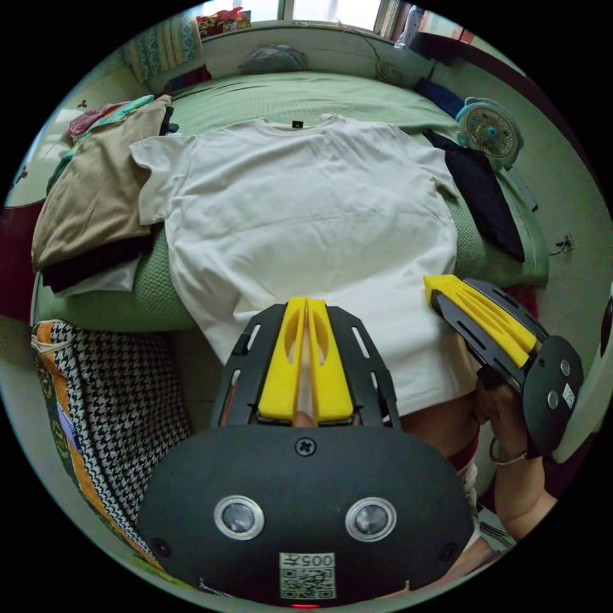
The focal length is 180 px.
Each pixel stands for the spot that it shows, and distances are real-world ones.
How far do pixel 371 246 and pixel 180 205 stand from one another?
0.29 meters

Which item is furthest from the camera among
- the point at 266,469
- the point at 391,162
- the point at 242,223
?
the point at 391,162

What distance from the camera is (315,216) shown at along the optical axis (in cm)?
21.5

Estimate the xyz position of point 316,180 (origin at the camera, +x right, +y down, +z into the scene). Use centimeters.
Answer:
(1.2, -19.1, 22.3)

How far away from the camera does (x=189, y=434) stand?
18.98 inches

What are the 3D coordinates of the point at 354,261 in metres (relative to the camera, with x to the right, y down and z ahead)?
(0.060, -0.063, 0.221)

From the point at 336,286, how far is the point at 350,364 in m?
0.16

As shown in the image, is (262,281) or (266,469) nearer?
(266,469)

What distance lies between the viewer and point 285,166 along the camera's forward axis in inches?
8.85

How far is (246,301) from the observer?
0.701 feet

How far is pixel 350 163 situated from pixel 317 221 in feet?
0.48

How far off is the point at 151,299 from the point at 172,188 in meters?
0.19

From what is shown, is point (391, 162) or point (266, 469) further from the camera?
point (391, 162)

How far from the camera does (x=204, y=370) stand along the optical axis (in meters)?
0.57

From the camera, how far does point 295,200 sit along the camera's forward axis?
8.51 inches

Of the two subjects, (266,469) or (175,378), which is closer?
(266,469)

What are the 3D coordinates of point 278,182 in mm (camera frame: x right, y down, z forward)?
(-43, -186, 220)

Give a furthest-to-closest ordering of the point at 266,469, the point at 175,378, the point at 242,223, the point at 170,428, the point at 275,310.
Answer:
the point at 175,378 > the point at 170,428 > the point at 242,223 > the point at 275,310 > the point at 266,469

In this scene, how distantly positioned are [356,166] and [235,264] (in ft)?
0.82

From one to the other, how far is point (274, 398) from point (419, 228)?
0.29 m

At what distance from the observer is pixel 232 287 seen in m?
0.20

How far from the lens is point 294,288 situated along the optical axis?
21.9cm

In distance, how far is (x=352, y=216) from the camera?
0.22 metres
